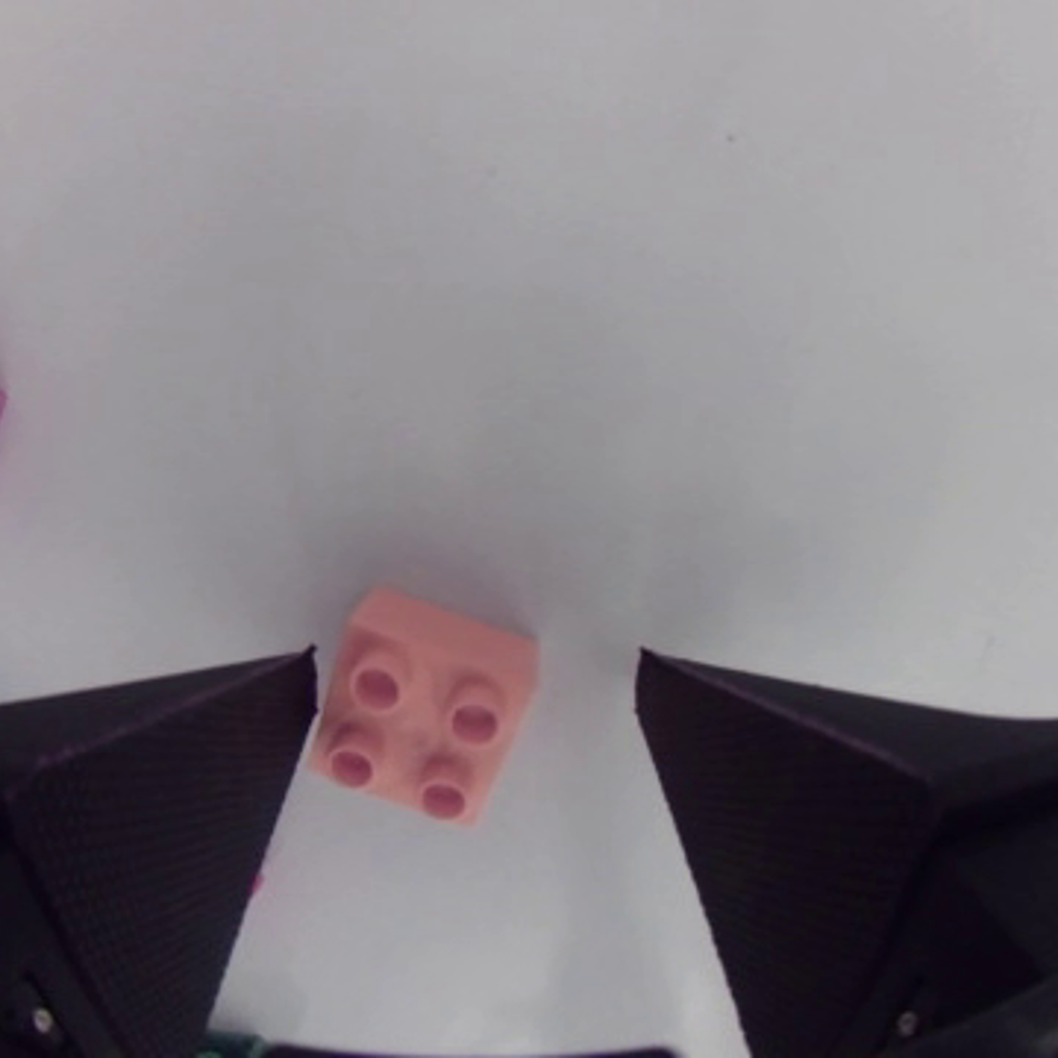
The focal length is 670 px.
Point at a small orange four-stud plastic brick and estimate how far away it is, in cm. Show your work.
Pixel: (427, 700)
Edge pixels: (331, 675), (512, 737)
Size in pixels = sqrt((512 - 331)**2 + (737 - 675)**2) = 191 px
Physical size ~ 3.0 cm
Distance = focal length * physical size / size in pixels = 670 * 3.0 / 191 = 10.5 cm
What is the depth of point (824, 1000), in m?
0.049
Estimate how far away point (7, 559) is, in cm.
12.7
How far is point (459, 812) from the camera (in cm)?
10.1
